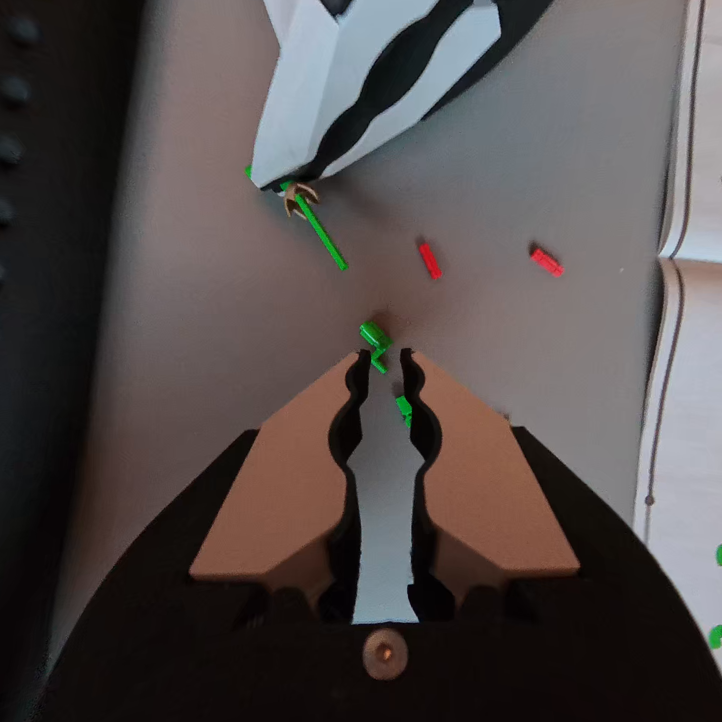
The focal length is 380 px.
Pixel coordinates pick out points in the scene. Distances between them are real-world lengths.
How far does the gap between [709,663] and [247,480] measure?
0.267 ft

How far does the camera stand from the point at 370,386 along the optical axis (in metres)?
0.168

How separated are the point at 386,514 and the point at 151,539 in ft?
0.368

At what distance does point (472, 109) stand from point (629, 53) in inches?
3.05

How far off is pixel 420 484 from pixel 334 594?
0.375 feet

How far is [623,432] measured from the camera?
164 millimetres

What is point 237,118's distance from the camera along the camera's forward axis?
0.576 feet

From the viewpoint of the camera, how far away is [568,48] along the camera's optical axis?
175 millimetres

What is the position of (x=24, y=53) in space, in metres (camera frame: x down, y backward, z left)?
(-0.108, -0.156, 0.118)

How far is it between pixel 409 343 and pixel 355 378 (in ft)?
0.184

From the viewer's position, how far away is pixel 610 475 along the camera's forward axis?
16.3 cm

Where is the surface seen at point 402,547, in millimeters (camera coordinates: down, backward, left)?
(83, -163, -19)

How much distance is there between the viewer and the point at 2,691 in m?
0.150

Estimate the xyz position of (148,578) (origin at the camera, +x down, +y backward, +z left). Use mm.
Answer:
(36, -63, 34)

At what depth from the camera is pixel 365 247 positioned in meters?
0.172

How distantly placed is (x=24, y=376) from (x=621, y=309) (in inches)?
9.55

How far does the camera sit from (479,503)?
7.2 centimetres

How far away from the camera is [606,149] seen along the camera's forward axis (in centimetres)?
17.1
